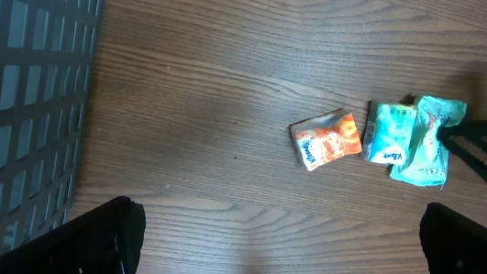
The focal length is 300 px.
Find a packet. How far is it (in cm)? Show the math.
Position in the image: (326, 136)
Opposite edges: (296, 149), (357, 129)
Apparent size = √((357 − 296)² + (149 − 129)²) = 64 px
Real size ≈ 7.5 cm
Distance from the camera = focal length × real size ÷ apparent size = 300 × 7.5 ÷ 64 = 35.2 cm
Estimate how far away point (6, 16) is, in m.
0.16
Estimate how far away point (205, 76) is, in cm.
34.5
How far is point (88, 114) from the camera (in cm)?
33.1
